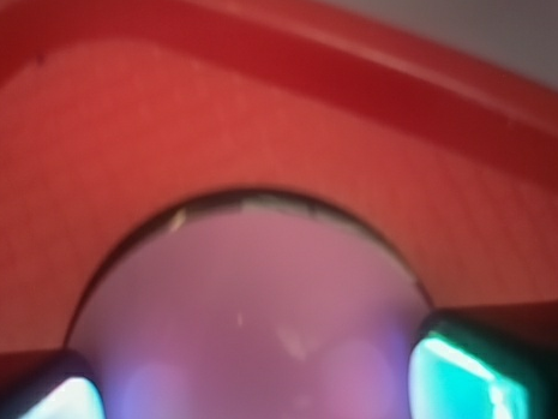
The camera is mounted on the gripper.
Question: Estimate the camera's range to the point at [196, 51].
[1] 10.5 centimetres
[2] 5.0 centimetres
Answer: 1

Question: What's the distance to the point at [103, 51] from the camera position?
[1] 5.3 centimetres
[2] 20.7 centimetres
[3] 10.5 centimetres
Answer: 3

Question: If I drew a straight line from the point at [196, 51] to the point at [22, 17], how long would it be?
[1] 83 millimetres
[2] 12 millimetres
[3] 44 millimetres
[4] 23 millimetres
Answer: 3

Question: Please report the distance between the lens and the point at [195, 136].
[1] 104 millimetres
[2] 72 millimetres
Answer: 1

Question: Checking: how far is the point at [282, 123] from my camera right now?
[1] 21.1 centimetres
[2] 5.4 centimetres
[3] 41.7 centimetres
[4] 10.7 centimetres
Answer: 4

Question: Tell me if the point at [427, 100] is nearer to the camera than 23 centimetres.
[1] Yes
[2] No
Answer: 1

